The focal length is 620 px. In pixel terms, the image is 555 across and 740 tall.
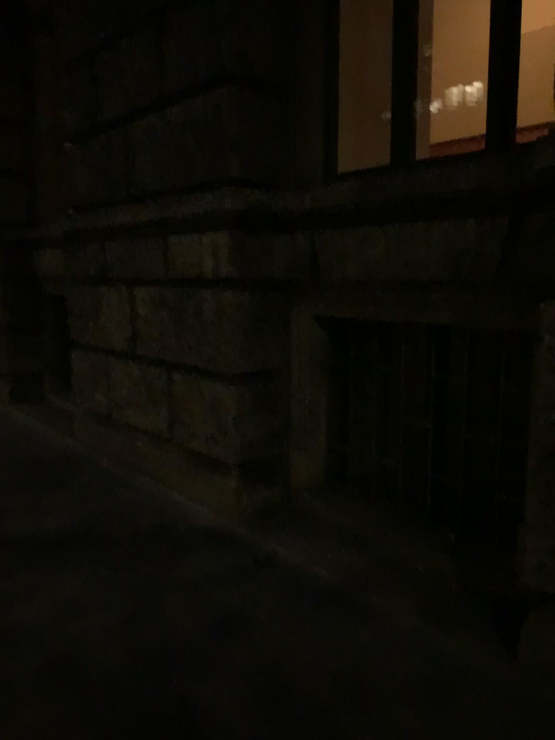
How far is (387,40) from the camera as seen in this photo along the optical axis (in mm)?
4066

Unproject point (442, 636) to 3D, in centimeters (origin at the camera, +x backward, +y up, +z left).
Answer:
(-233, -103, -62)

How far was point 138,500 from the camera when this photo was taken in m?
3.83

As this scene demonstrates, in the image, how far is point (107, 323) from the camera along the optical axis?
14.7 ft

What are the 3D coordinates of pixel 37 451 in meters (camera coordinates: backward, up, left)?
(-4.84, -0.70, 1.87)

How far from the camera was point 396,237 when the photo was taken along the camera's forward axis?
2.78m

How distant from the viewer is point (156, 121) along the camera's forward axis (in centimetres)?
365

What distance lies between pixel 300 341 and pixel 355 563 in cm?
125

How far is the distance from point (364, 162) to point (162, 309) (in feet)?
5.35

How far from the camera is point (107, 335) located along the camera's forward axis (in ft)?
14.8

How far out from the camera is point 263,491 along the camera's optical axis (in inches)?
138

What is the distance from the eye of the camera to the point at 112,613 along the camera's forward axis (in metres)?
2.58

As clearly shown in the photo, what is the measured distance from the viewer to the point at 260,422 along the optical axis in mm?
3469

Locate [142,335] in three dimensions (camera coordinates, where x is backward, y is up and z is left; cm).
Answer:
(-407, 17, 89)

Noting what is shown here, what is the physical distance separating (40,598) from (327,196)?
7.38 feet
